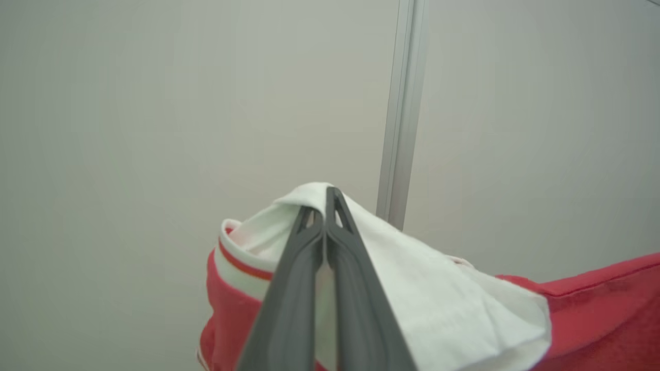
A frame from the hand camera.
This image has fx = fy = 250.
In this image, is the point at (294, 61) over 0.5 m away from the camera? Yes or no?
No
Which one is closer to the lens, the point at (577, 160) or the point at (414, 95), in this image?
The point at (414, 95)
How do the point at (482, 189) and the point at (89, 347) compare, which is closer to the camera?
The point at (89, 347)
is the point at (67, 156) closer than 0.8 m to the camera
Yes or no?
Yes
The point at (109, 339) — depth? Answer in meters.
0.386 m
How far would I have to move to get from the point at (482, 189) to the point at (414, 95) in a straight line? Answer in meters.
0.252 m
